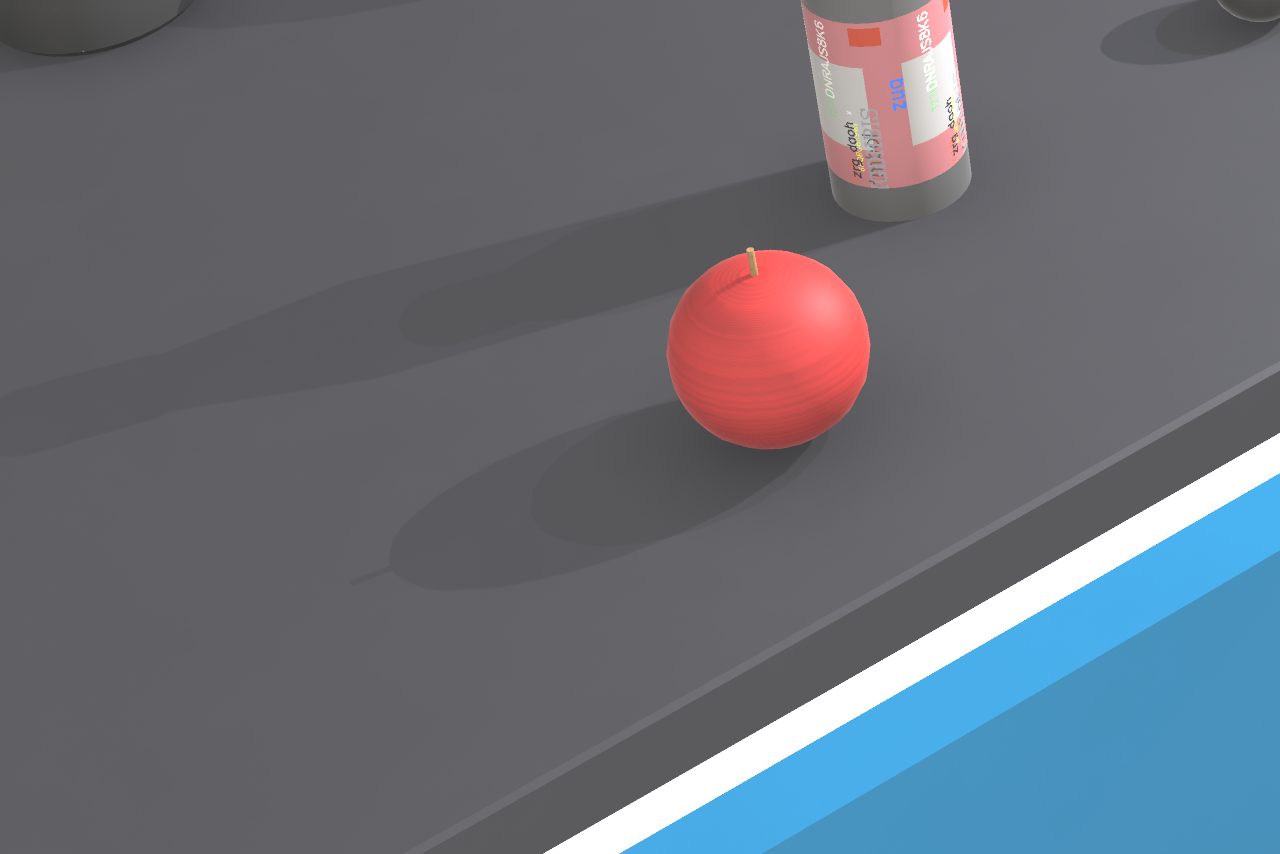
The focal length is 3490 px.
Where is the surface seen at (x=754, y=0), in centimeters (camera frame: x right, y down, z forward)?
(4.6, -17.3, 141.3)

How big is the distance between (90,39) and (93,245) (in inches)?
5.62

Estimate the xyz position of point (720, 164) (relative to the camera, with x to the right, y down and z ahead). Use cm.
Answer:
(3.1, -10.0, 132.3)

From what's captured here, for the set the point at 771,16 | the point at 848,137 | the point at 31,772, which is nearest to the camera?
the point at 31,772

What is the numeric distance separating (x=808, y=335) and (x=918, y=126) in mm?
141

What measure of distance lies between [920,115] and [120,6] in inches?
15.11

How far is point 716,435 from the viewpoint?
1170mm

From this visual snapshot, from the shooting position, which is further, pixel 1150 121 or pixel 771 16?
pixel 771 16

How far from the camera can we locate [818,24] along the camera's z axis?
1234mm

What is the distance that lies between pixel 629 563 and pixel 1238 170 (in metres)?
0.285

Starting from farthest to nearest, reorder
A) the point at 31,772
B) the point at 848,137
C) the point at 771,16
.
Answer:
1. the point at 771,16
2. the point at 848,137
3. the point at 31,772

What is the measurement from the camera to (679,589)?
1132 mm

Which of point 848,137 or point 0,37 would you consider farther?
point 0,37

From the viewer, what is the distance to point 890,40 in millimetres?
1227

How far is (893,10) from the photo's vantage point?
1220 millimetres

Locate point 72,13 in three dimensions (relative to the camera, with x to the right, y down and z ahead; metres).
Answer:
(-0.236, -0.172, 1.452)

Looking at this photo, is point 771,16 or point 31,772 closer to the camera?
point 31,772

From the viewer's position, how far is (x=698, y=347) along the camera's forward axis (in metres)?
1.149

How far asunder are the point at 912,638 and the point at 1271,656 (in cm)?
36.6

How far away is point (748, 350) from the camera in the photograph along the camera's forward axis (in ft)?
3.741

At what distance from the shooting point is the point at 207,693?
1131 millimetres

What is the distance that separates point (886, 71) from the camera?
48.59 inches

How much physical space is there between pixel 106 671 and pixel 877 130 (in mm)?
337
